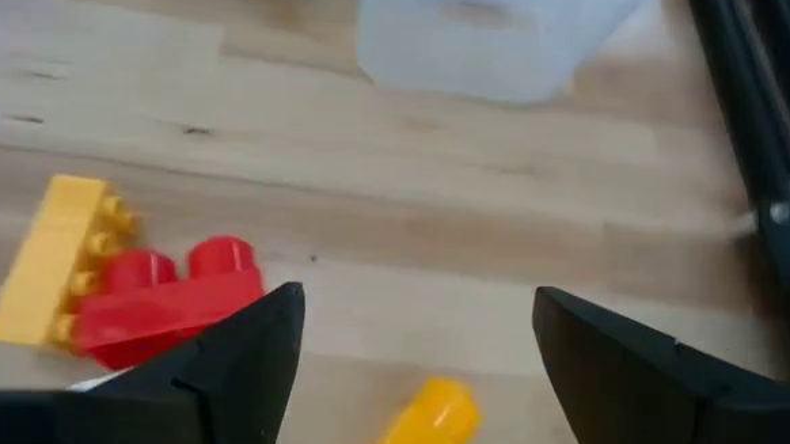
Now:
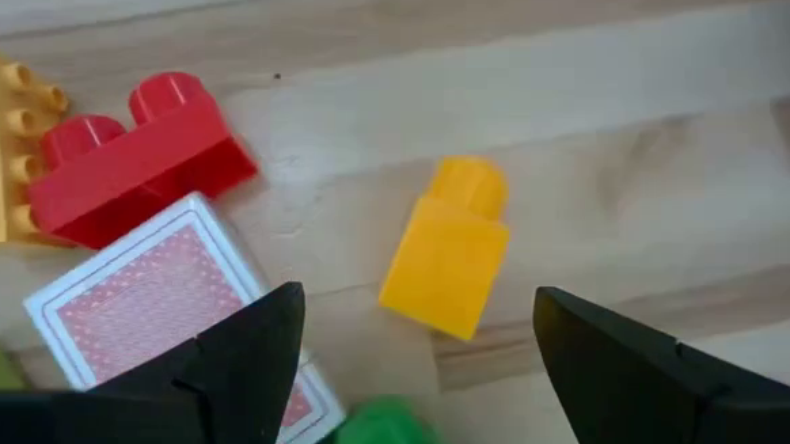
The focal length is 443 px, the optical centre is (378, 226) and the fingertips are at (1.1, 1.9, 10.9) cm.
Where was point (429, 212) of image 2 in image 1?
[408, 428]
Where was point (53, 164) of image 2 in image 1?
[109, 289]
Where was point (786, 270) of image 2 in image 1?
out of view
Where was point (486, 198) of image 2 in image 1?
[460, 425]
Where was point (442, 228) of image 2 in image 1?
out of view
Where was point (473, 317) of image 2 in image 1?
out of view
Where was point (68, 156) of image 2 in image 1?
[125, 287]
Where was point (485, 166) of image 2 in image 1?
[464, 393]
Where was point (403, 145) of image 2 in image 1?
[400, 350]
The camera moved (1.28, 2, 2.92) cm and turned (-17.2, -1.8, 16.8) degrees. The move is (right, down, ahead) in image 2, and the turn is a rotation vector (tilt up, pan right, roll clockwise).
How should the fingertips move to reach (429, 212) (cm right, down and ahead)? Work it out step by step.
Same point in image 1: (408, 428)
Lens distortion: small
Without the rotation = (408, 428) rotated by (17.2, 1.8, -16.8) degrees = (453, 268)
Disparity in y = 268 − 212 = 56 px
Pixels from centre = 268 − 226 = 42 px
Depth = (focal length × move down − pixels from centre × move ahead) ÷ disparity = (443 × 2 − 42 × 2.92) ÷ 56 = (886 − 122.64) ÷ 56 = 763.36 ÷ 56 = 13.6 cm
Right of the camera = (x − centre x) × depth ÷ focal length = (429 − 378) × 13.6 ÷ 443 = 1.6 cm
Down from the camera = (y − centre y) × depth ÷ focal length = (212 − 226) × 13.6 ÷ 443 = -0.4 cm
From the fingertips = (right, down, depth) − fingertips = (1.6, -0.4, 13.6) − (1.1, 1.9, 10.9) = (0.5, -2.3, 2.7) cm
Between the fingers? no
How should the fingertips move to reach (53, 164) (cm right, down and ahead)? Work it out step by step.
Same point in image 1: (109, 289)
Lens distortion: small
Without the rotation = (109, 289) rotated by (17.2, 1.8, -16.8) degrees = (143, 228)
Disparity in x = 143 − 53 = 90 px
Pixels from centre = 143 − 378 = -235 px
Depth = (focal length × move right − pixels from centre × move ahead) ÷ disparity = (443 × 1.28 − (-235) × 2.92) ÷ 90 = (567.04 − (-686.2)) ÷ 90 = 1253.24 ÷ 90 = 13.9 cm
Right of the camera = (x − centre x) × depth ÷ focal length = (53 − 378) × 13.9 ÷ 443 = -10.2 cm
Down from the camera = (y − centre y) × depth ÷ focal length = (164 − 226) × 13.9 ÷ 443 = -1.9 cm
From the fingertips = (right, down, depth) − fingertips = (-10.2, -1.9, 13.9) − (1.1, 1.9, 10.9) = (-11.3, -3.8, 3.0) cm
Between the fingers? no
